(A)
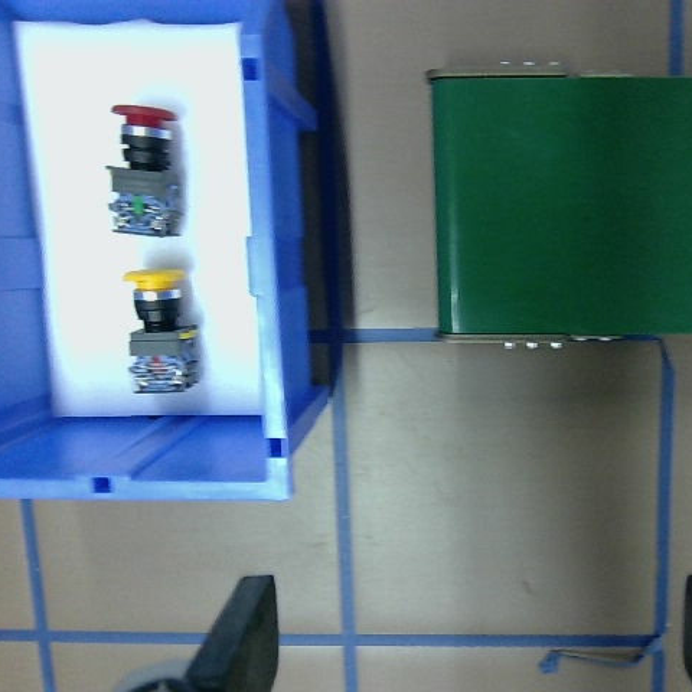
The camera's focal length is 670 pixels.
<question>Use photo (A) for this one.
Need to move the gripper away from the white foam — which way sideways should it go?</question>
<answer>Right.</answer>
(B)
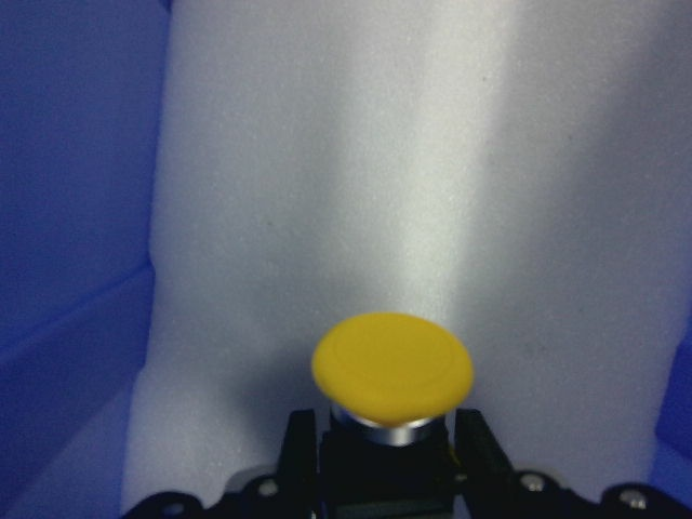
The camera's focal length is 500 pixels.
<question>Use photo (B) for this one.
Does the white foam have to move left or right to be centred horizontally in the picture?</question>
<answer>Left.</answer>
